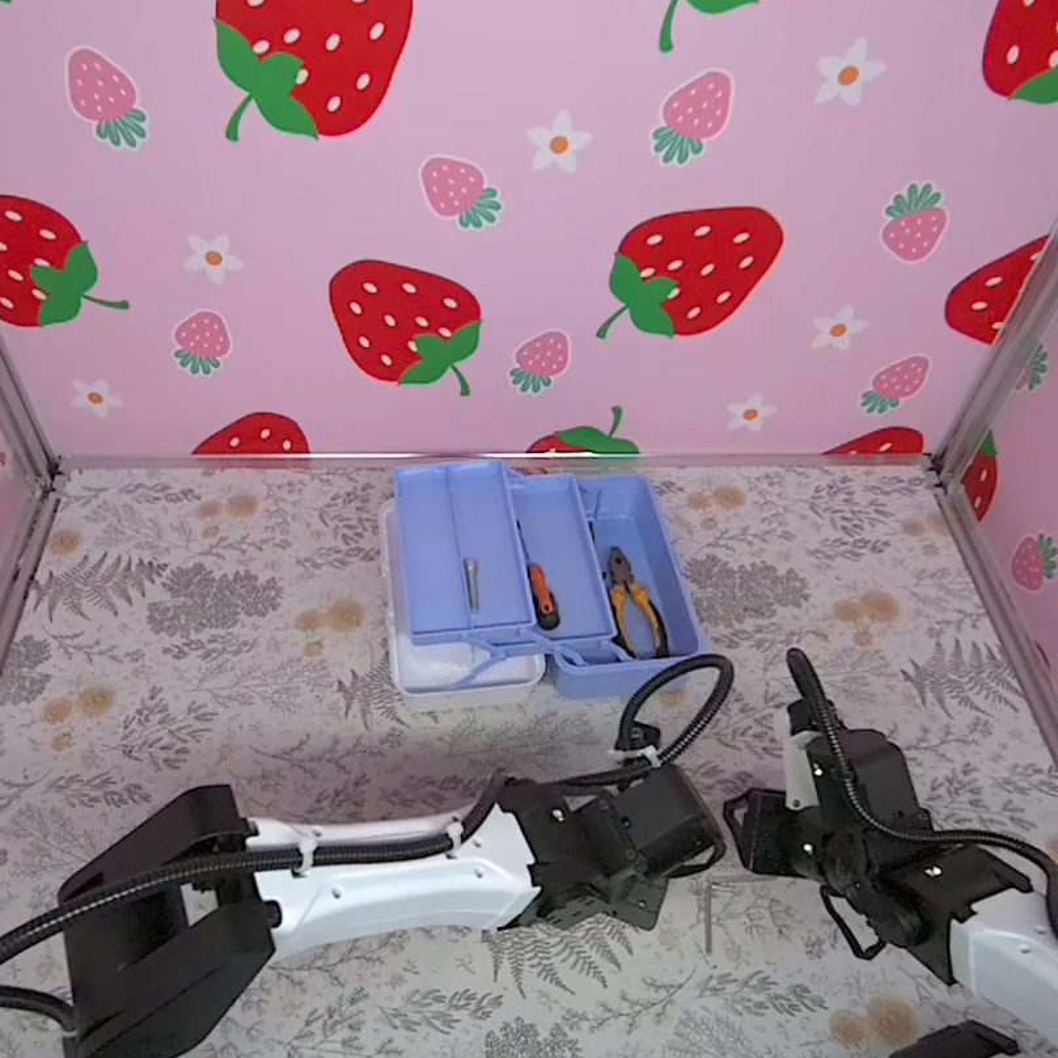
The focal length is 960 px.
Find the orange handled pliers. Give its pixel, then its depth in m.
(626, 588), 1.091 m
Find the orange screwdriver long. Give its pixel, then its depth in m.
(542, 589), 1.002 m
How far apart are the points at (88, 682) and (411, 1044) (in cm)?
50.6
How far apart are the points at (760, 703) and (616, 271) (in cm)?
50.0
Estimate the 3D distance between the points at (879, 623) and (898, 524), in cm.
16.6
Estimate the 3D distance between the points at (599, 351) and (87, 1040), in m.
0.904
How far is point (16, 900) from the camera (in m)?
0.888
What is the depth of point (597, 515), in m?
1.170
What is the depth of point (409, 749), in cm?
98.1
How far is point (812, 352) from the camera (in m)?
1.157
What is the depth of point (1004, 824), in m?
0.933
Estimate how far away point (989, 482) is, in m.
1.214
